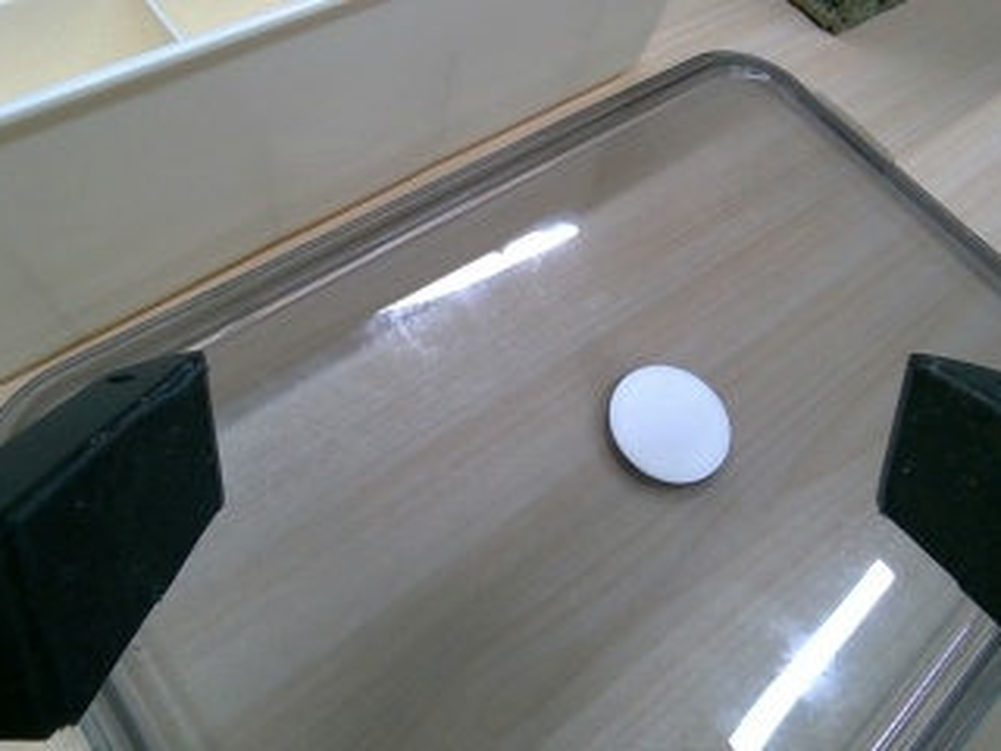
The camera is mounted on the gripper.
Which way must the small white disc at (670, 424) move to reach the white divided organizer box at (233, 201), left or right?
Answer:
Left.
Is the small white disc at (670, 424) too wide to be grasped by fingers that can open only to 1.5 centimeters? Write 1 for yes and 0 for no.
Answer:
1
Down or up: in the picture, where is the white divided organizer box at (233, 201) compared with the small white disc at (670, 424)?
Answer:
Up.
